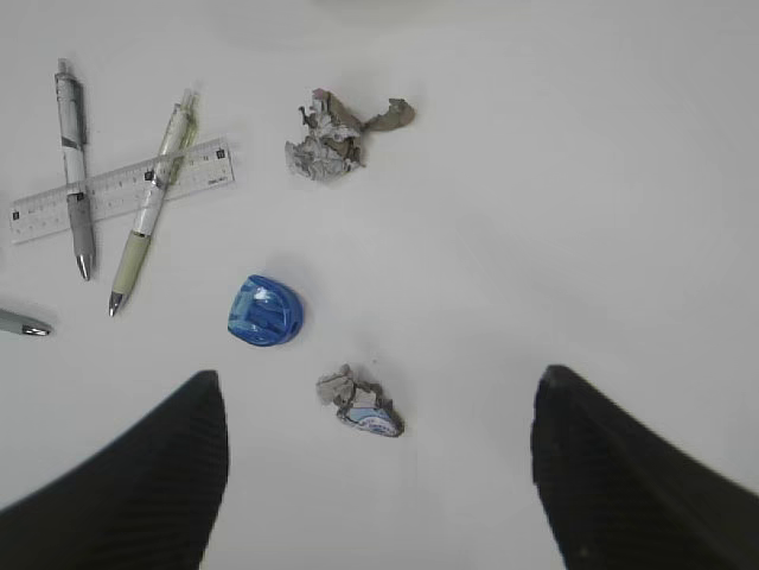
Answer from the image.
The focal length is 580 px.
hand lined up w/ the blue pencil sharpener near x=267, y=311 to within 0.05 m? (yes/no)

no

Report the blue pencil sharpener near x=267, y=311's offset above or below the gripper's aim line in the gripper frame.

down: 0.089 m

